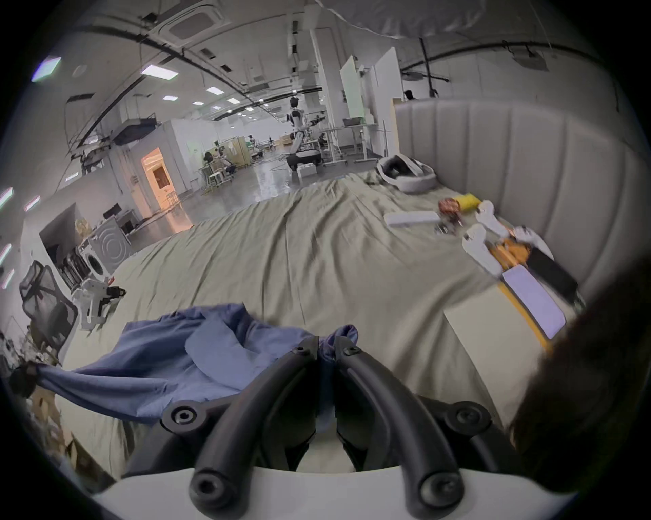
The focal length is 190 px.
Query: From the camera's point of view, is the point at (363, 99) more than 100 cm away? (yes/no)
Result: Yes.
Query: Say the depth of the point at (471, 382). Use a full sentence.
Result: The depth at the point at (471, 382) is 17 cm.
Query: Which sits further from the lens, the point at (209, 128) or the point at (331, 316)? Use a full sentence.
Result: Of the point at (331, 316) and the point at (209, 128), the more distant from the viewpoint is the point at (209, 128).
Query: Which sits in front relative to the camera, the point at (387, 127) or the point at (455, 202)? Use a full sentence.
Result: The nearer to the camera, of the point at (387, 127) and the point at (455, 202), is the point at (455, 202).
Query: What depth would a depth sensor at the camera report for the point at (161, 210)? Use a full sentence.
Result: The distance between the lens and the point at (161, 210) is 506 cm.
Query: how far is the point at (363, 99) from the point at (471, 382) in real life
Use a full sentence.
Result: From the point at (471, 382) to the point at (363, 99) it is 405 cm.
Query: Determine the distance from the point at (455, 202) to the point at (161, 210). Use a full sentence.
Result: The point at (161, 210) lies at a distance from the point at (455, 202) of about 789 cm.
